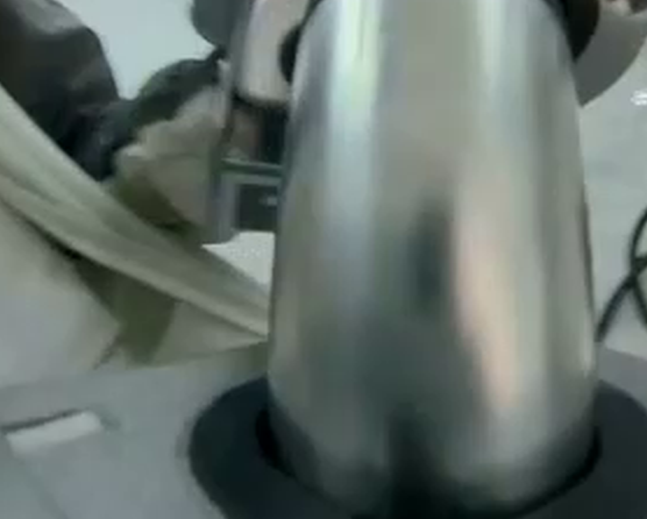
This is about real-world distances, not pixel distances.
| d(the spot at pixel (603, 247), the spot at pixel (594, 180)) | 13.7 inches. |
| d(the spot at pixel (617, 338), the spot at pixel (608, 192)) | 23.6 inches. |
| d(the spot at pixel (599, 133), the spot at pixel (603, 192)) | 15.7 inches. |
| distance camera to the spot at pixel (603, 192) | 40.4 inches. |
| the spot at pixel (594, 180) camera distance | 42.5 inches. |
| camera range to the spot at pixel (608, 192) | 39.8 inches. |
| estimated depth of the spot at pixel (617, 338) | 30.0 inches. |
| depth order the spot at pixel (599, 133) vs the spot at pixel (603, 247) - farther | The spot at pixel (599, 133). |
